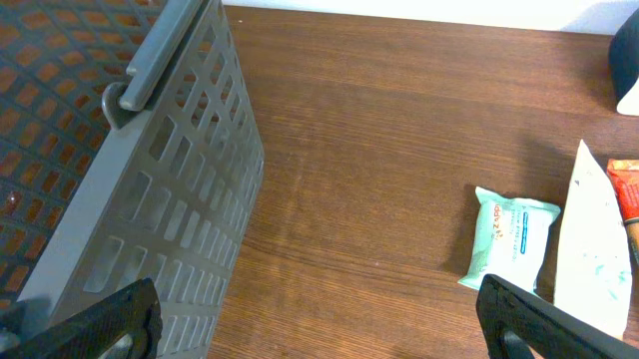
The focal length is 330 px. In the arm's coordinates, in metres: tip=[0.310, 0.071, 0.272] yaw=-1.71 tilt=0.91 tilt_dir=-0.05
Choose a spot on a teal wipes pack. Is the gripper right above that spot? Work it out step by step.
Teal wipes pack: pixel (514, 252)
Where the gripper would land: (349, 326)
Gap right in the picture ≈ 0.168 m
Gap up in the picture ≈ 0.065 m
Picture right, in the arm's axes = (cos(yaw), sin(yaw)) = (cos(-1.71), sin(-1.71)) = (-0.139, -0.990)
Picture up, in the arm's axes = (-sin(yaw), cos(yaw)) = (0.990, -0.139)
Move = gap right × picture right + gap up × picture up = 0.168 × (-0.139, -0.990) + 0.065 × (0.990, -0.139) = (0.041, -0.175) m
Target = tip + move = (0.310, 0.071) + (0.041, -0.175) = (0.351, -0.104) m
Length of the move = √(0.041² + (-0.175)²) = 0.180 m
Lined up (within 0.02 m)? 0.180 ≥ 0.02, so no
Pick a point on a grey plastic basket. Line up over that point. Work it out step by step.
Grey plastic basket: pixel (151, 179)
Where the gripper would land: (349, 326)
Gap right in the picture ≈ -0.091 m
Gap up in the picture ≈ 0.061 m
Picture right, in the arm's axes = (cos(yaw), sin(yaw)) = (cos(-1.71), sin(-1.71)) = (-0.139, -0.990)
Picture up, in the arm's axes = (-sin(yaw), cos(yaw)) = (0.990, -0.139)
Move = gap right × picture right + gap up × picture up = -0.091 × (-0.139, -0.990) + 0.061 × (0.990, -0.139) = (0.073, 0.082) m
Target = tip + move = (0.310, 0.071) + (0.073, 0.082) = (0.383, 0.153) m
Length of the move = √(0.073² + 0.082²) = 0.110 m
Already lined up (within 0.02 m)? 0.110 ≥ 0.02, so no
